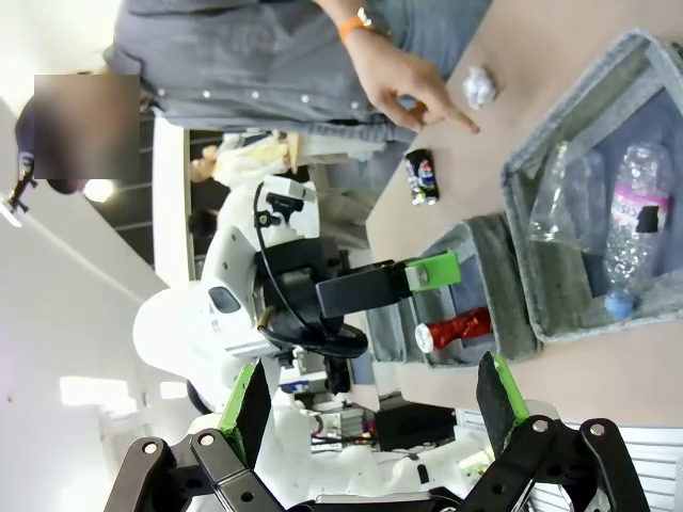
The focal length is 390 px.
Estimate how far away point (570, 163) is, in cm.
38.7
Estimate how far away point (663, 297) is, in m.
0.283
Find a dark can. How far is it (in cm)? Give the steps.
Location: (418, 160)
Edges: (415, 149), (426, 204)
Apparent size = √((426 − 415)² + (204 − 149)²) = 56 px
True size ≈ 11.4 cm
Distance from the camera = focal length × true size ÷ apparent size = 390 × 11.4 ÷ 56 = 79.4 cm
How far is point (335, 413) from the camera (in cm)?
232.0
